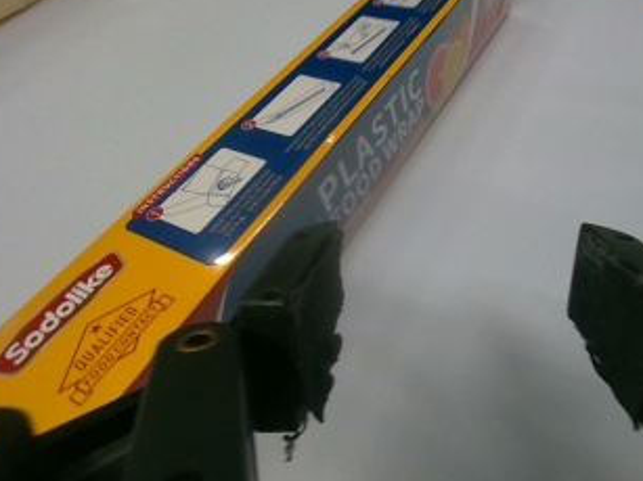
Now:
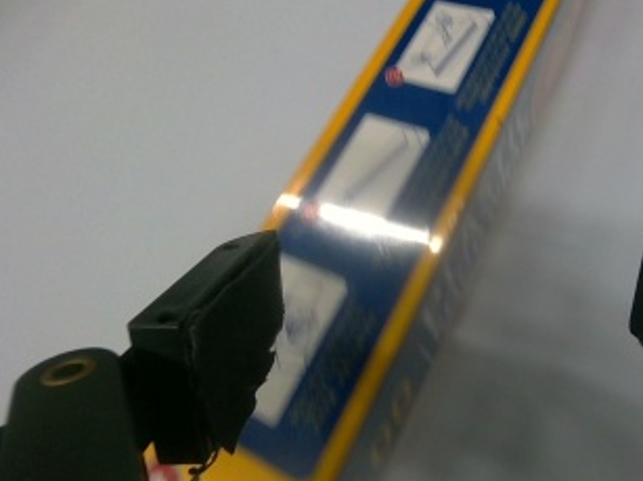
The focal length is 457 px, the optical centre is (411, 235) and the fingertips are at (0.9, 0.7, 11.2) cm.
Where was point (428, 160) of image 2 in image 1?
[336, 98]
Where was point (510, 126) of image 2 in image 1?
[401, 85]
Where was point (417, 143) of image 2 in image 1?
[332, 88]
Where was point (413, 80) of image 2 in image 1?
[335, 56]
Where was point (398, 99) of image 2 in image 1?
[323, 66]
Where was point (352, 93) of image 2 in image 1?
[292, 62]
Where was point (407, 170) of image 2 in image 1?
[321, 103]
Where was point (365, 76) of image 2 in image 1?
[303, 54]
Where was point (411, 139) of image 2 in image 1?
[328, 86]
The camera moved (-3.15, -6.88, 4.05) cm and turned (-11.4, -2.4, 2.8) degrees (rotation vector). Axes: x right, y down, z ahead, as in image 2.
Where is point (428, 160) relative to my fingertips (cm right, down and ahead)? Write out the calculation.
In image 1: (336, 98)
Lens distortion: small
With the camera's turn undone = (336, 98) rotated by (11.4, 2.4, -2.8) degrees = (341, -4)
Disparity in y = -4 - 160 = -164 px
Pixels from centre = -4 - 235 = -239 px
Depth = (focal length · move down - pixels from centre · move ahead) / disparity = (457 · (-6.88) - (-239) · 4.05) / (-164) = (-3144.16 - (-967.95)) / (-164) = -2176.21 / (-164) = 13.3 cm
Right of the camera = (x - centre x) · depth / focal length = (428 - 411) · 13.3 / 457 = 0.5 cm
Down from the camera = (y - centre y) · depth / focal length = (160 - 235) · 13.3 / 457 = -2.2 cm
Offset = (right, down, depth) - fingertips = (0.5, -2.2, 13.3) - (0.9, 0.7, 11.2) = (-0.4, -2.9, 2.1) cm
Between the fingers? no
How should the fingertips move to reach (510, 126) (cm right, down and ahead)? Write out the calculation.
In image 1: (401, 85)
Lens distortion: small
With the camera's turn undone = (401, 85) rotated by (11.4, 2.4, -2.8) degrees = (410, -24)
Disparity in y = -24 - 126 = -150 px
Pixels from centre = -24 - 235 = -259 px
Depth = (focal length · move down - pixels from centre · move ahead) / disparity = (457 · (-6.88) - (-259) · 4.05) / (-150) = (-3144.16 - (-1048.95)) / (-150) = -2095.21 / (-150) = 14.0 cm
Right of the camera = (x - centre x) · depth / focal length = (510 - 411) · 14.0 / 457 = 3.0 cm
Down from the camera = (y - centre y) · depth / focal length = (126 - 235) · 14.0 / 457 = -3.3 cm
Offset = (right, down, depth) - fingertips = (3.0, -3.3, 14.0) - (0.9, 0.7, 11.2) = (2.1, -4.0, 2.8) cm
Between the fingers? no
